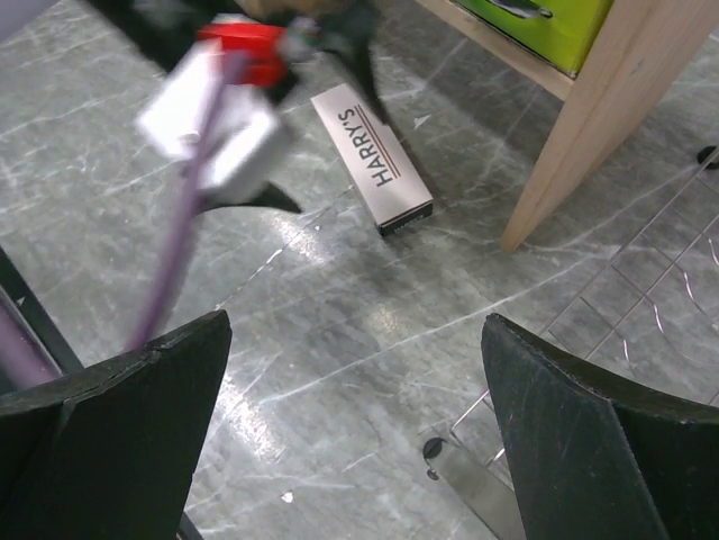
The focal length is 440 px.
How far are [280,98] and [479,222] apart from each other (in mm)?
300

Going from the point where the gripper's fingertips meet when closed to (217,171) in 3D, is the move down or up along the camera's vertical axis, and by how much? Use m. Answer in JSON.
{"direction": "up", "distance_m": 0.054}

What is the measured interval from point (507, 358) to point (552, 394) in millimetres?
31

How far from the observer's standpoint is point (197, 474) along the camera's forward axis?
379 millimetres

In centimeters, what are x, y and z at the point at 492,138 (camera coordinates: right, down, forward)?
(13.0, -13.4, 46.0)

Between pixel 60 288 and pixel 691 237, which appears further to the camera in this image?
pixel 60 288

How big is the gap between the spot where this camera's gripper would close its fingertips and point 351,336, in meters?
0.260

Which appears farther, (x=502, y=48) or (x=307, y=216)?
(x=307, y=216)

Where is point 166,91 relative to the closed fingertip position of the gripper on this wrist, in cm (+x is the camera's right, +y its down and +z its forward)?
(-7.1, -8.5, 1.6)

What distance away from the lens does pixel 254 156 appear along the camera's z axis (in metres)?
0.165

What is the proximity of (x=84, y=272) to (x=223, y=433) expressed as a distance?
228 millimetres

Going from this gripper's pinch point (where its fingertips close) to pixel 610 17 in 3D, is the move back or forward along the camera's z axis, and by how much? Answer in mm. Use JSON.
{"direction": "forward", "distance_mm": 33}

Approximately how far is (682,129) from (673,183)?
0.212 feet

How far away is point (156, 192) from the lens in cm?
47.9

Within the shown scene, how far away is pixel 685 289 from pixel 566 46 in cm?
29.1

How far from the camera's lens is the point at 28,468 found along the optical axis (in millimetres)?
63

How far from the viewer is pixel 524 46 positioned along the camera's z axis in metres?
0.229

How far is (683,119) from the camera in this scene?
447 millimetres

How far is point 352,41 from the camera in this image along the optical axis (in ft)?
0.691

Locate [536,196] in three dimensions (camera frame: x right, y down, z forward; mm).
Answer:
(120, -51, 315)

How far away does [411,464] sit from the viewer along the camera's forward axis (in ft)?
1.199

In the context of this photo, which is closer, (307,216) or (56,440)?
(56,440)

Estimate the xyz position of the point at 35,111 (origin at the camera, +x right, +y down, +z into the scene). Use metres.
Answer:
(-0.408, -0.190, 0.535)

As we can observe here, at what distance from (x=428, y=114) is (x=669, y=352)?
1.062 ft

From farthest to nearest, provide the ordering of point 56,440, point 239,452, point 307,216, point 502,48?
point 307,216, point 239,452, point 502,48, point 56,440

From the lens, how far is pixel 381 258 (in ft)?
1.405

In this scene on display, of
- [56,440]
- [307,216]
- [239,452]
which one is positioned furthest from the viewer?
[307,216]
